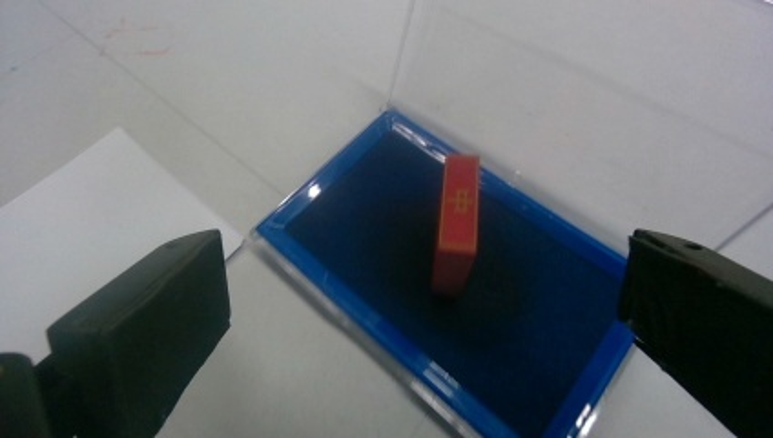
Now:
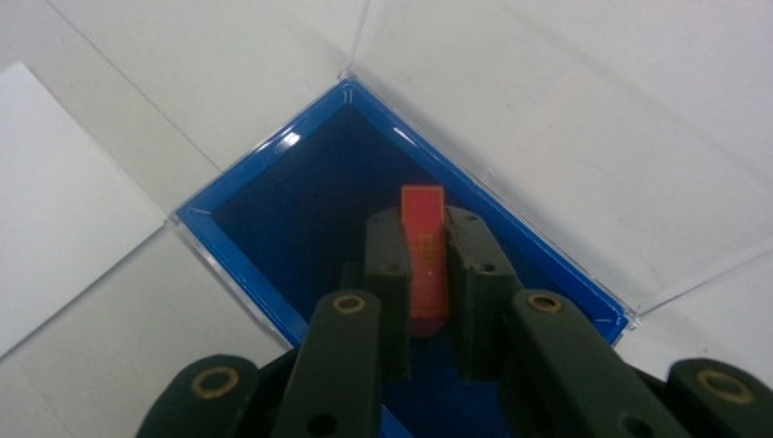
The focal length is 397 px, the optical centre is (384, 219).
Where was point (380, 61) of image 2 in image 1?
[411, 95]
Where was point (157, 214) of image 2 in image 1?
[236, 236]
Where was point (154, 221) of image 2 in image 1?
[233, 242]
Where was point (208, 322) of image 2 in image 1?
[286, 323]
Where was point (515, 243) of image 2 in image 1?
[550, 231]
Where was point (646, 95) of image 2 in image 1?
[652, 100]
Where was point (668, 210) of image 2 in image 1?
[688, 196]
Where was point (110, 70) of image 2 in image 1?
[188, 125]
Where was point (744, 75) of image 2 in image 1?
[742, 74]
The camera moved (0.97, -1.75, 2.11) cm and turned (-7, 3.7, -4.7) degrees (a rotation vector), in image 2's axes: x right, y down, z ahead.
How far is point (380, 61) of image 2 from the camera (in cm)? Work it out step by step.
In image 1: (411, 95)
Lens distortion: small
Without the rotation = (411, 95) rotated by (7, -3.7, 4.7) degrees = (399, 42)
Disparity in x = 399 - 380 = 19 px
Pixels from centre = 399 - 384 = 15 px
Depth = (focal length · move right - pixels from centre · move ahead) / disparity = (397 · 0.97 - 15 · 2.11) / 19 = (385.09 - 31.65) / 19 = 353.44 / 19 = 18.6 cm
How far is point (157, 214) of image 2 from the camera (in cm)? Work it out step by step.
In image 1: (236, 236)
Lens distortion: small
Without the rotation = (236, 236) rotated by (7, -3.7, 4.7) degrees = (206, 174)
Disparity in x = 206 - 157 = 49 px
Pixels from centre = 206 - 384 = -178 px
Depth = (focal length · move right - pixels from centre · move ahead) / disparity = (397 · 0.97 - (-178) · 2.11) / 49 = (385.09 - (-375.58)) / 49 = 760.67 / 49 = 15.5 cm
